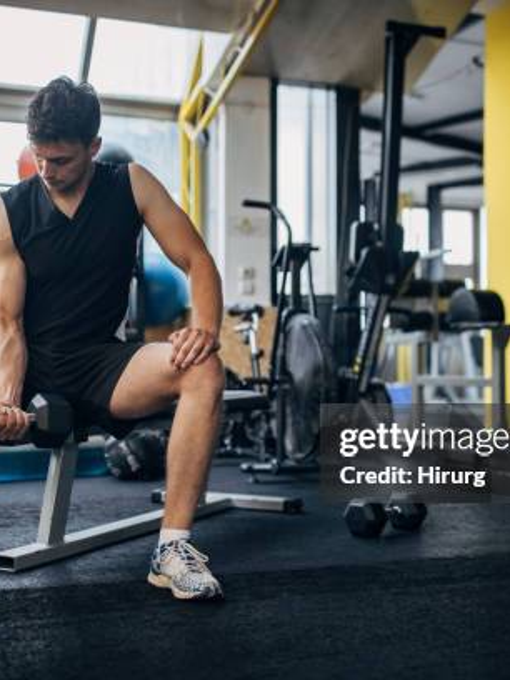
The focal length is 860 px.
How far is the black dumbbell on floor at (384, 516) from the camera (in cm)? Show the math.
Edges: (343, 517), (426, 516)
Actual span ≈ 22.1 cm
Span in the image = sqrt((426 - 343)^2 + (517 - 516)^2) = 83 px
Depth = focal length * actual span / span in the image = 860 * 22.1 / 83 = 229.0 cm
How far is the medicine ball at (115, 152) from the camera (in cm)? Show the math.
Edges: (97, 154), (133, 158)
Actual span ≈ 20.1 cm
Span in the image = sqrt((133 - 97)^2 + (158 - 154)^2) = 36 px
Depth = focal length * actual span / span in the image = 860 * 20.1 / 36 = 480.2 cm
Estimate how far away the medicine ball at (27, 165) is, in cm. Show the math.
Edges: (26, 145), (27, 178)
Actual span ≈ 19.2 cm
Span in the image = sqrt((27 - 26)^2 + (178 - 145)^2) = 33 px
Depth = focal length * actual span / span in the image = 860 * 19.2 / 33 = 500.4 cm
